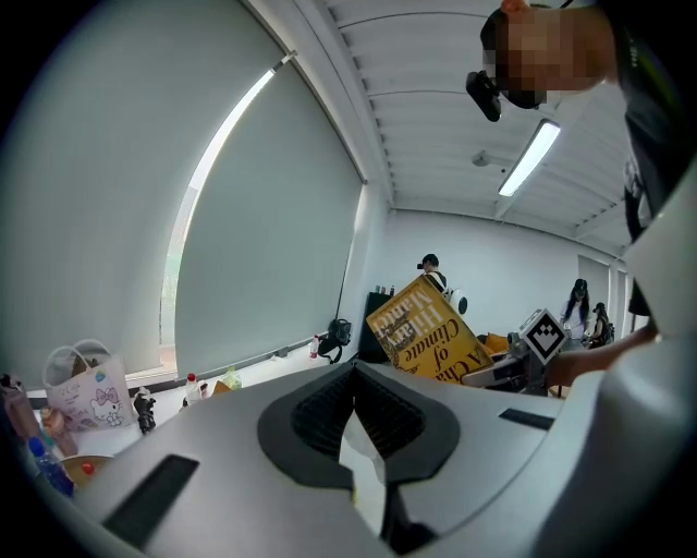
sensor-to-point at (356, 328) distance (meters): 2.14
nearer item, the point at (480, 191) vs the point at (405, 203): point at (480, 191)
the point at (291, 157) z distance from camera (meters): 0.90
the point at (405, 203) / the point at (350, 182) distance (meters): 1.44
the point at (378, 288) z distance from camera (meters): 2.38
